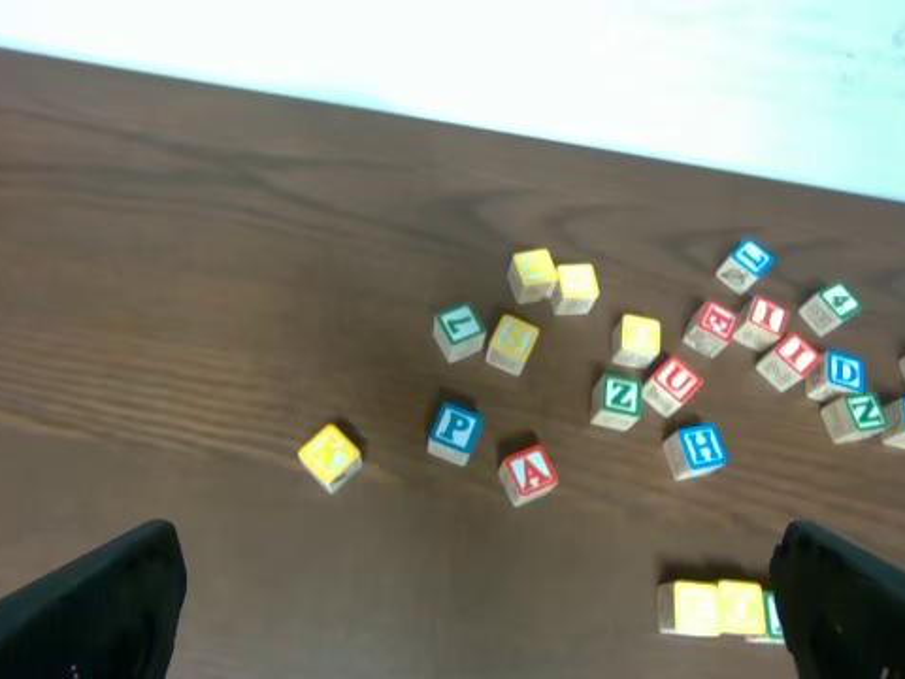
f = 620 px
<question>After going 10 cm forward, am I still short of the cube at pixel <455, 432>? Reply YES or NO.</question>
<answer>YES</answer>
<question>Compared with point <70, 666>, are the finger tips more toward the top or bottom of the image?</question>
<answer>top</answer>
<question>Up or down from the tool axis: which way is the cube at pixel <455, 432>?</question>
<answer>down</answer>
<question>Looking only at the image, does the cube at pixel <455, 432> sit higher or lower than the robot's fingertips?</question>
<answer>higher</answer>
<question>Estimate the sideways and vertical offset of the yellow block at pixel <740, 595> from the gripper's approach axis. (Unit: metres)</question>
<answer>right 0.173 m, down 0.251 m</answer>
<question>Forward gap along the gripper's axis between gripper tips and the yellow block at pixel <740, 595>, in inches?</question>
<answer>about 8.3 in</answer>
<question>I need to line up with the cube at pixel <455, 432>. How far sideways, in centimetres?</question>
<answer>left 1.3 cm</answer>
